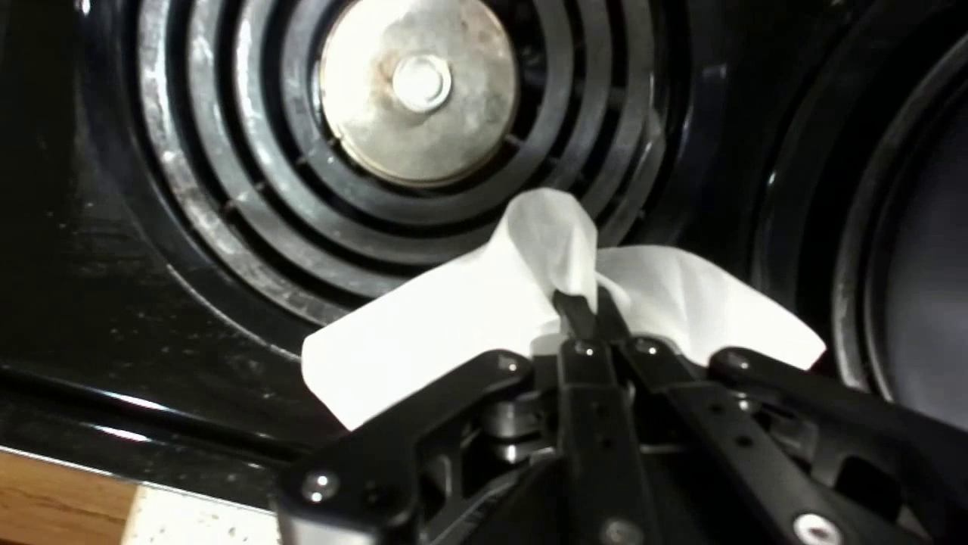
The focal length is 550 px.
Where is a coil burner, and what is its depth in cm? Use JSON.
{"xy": [408, 166], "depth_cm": 15.9}
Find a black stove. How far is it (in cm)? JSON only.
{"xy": [61, 318], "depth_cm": 16.6}
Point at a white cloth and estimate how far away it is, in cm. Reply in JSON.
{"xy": [423, 341], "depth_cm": 17.0}
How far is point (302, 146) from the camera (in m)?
0.155
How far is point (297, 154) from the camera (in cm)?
15.7
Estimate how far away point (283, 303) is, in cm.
16.3
